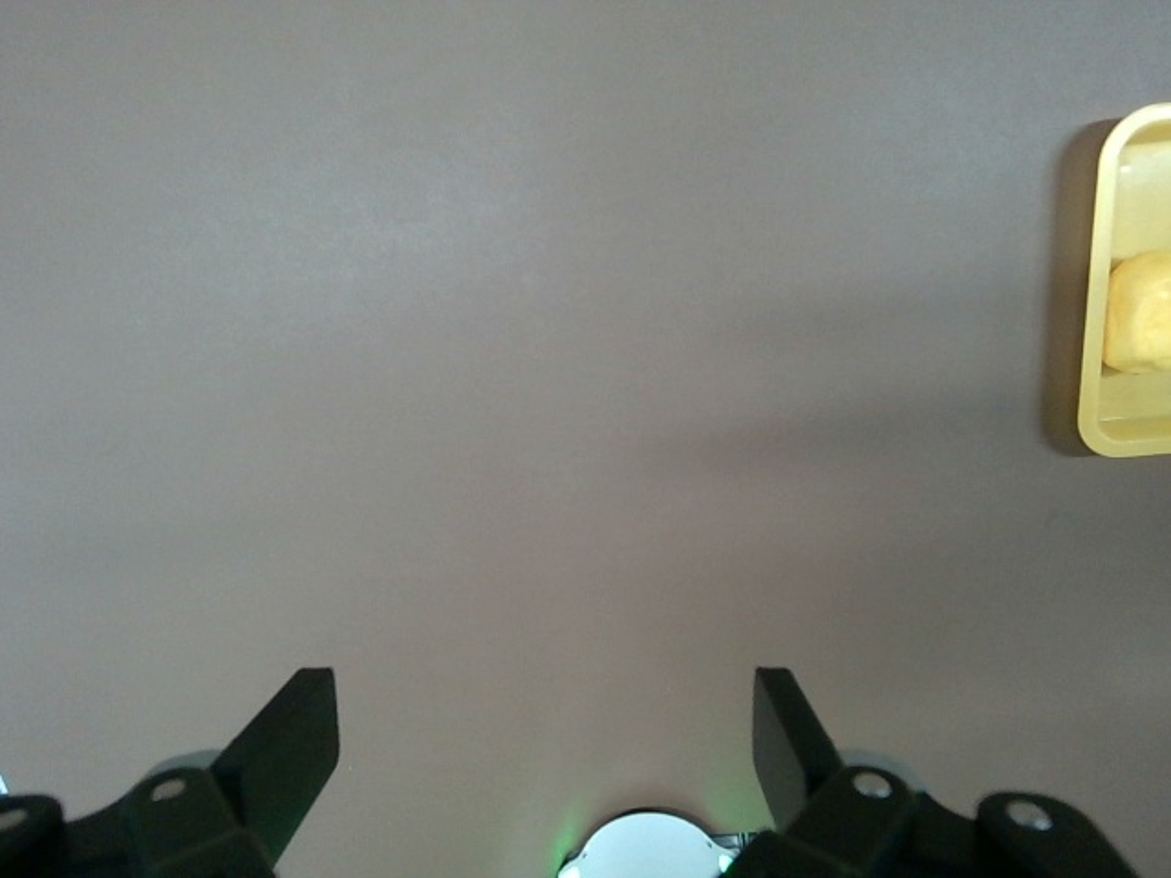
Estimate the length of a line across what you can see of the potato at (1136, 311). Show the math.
Physical span ≈ 8.7 cm
Edges: (1136, 256), (1136, 372)
Span in pixels = 372 − 256 = 116 px
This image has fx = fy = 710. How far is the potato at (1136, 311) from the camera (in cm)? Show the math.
Depth = focal length × physical span / span in pixels = 710 × 8.7 / 116 = 53.2 cm
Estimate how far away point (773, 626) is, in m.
0.639
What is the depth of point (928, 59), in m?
0.523
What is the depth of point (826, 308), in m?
0.570
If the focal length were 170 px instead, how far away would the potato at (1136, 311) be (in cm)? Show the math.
Depth = focal length × physical span / span in pixels = 170 × 8.7 / 116 = 12.7 cm
